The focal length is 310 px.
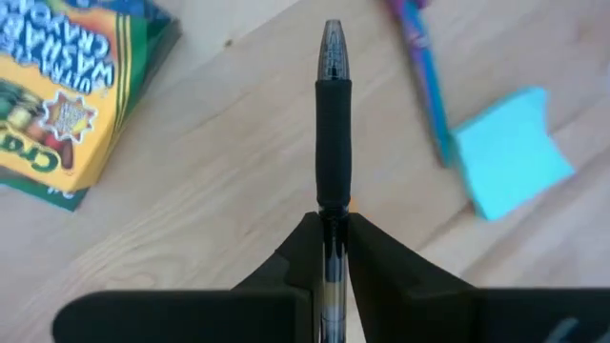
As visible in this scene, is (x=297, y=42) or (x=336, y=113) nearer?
(x=336, y=113)

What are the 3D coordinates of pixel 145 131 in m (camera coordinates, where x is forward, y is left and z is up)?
(0.171, 0.090, 0.024)

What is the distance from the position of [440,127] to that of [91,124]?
0.680ft

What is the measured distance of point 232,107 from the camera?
0.181m

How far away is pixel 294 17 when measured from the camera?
0.600 feet

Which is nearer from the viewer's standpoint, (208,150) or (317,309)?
(317,309)

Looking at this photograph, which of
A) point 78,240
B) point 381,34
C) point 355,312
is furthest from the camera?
point 355,312

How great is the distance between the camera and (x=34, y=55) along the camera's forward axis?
0.130m

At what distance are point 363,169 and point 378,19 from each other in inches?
3.82

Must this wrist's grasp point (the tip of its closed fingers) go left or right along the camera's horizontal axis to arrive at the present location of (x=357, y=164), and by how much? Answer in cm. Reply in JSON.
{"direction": "right", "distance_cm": 2.4}

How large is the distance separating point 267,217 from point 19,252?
5.26 inches

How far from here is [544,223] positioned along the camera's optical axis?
265 millimetres

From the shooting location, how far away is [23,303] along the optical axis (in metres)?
0.168

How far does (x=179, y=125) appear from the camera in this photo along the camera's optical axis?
175 millimetres

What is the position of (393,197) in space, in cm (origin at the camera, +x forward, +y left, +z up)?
(22.0, -6.1, -1.7)

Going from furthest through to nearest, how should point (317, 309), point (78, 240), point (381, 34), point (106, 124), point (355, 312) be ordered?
1. point (355, 312)
2. point (381, 34)
3. point (78, 240)
4. point (106, 124)
5. point (317, 309)

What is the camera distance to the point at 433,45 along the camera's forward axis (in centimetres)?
21.0

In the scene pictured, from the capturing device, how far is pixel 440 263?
24.1 cm

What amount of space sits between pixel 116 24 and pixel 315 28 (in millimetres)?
106

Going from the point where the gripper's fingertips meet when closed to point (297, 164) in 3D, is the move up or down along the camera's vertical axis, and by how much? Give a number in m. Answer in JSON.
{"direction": "up", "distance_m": 0.025}

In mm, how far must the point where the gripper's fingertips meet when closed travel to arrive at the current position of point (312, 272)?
45

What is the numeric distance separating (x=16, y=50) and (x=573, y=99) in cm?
36.3

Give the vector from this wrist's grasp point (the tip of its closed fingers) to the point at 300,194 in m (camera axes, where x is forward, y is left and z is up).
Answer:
(0.091, 0.015, 0.006)

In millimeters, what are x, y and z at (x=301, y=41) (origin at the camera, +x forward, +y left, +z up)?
(186, 4, 80)

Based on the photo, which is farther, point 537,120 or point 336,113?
point 537,120

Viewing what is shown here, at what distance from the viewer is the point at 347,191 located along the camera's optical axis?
0.325 feet

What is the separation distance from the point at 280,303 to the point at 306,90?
170mm
